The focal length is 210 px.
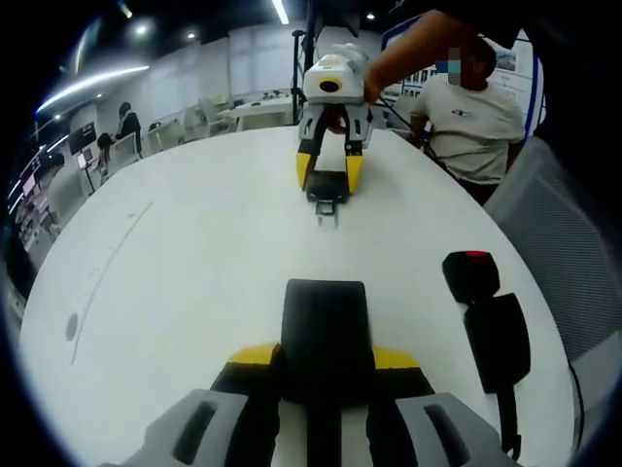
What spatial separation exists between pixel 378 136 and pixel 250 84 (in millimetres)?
4330

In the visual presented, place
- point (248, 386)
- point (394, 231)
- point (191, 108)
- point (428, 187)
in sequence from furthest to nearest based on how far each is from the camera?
point (191, 108), point (428, 187), point (394, 231), point (248, 386)

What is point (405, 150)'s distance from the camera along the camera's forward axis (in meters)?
0.43

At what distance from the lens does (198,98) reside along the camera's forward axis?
115.49 inches

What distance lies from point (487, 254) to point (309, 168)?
0.757ft

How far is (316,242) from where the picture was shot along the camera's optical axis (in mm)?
188

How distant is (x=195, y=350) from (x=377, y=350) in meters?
0.12

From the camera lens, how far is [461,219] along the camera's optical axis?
0.23m

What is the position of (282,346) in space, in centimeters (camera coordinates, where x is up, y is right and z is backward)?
(-5.0, -2.0, -9.6)

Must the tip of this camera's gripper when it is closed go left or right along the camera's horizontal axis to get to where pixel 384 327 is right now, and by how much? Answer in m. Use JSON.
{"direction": "right", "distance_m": 0.041}

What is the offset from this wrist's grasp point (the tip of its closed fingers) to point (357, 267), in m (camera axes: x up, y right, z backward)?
(0.043, 0.027, -0.054)

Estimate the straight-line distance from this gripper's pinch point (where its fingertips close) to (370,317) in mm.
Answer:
39

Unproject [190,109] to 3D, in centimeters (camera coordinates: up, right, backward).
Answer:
(265.4, -249.3, -265.0)

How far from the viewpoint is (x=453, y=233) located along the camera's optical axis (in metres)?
0.21

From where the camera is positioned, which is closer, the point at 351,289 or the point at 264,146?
the point at 351,289

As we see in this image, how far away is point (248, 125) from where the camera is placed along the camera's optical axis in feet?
6.59

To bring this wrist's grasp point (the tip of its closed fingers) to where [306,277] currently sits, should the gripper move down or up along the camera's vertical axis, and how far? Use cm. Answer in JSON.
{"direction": "up", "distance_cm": 3.6}

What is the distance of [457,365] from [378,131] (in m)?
0.65

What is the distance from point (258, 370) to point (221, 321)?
2.64 inches

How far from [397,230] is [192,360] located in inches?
8.56

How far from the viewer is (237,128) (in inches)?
66.26

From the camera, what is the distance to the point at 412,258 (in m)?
0.18

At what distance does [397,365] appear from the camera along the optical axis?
3.18 inches

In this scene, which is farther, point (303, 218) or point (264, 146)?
point (264, 146)

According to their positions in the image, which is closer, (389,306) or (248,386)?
(248,386)

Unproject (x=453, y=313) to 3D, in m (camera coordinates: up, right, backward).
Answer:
(-0.052, 0.107, -0.136)

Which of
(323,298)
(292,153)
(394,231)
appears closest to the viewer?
(323,298)
